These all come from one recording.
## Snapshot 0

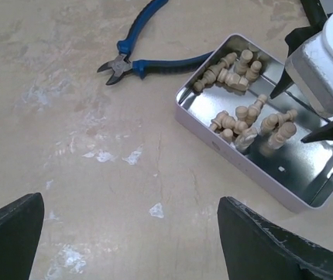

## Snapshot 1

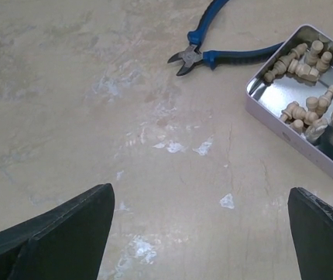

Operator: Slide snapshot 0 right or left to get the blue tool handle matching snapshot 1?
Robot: right
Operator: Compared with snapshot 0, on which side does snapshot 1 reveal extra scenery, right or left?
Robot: left
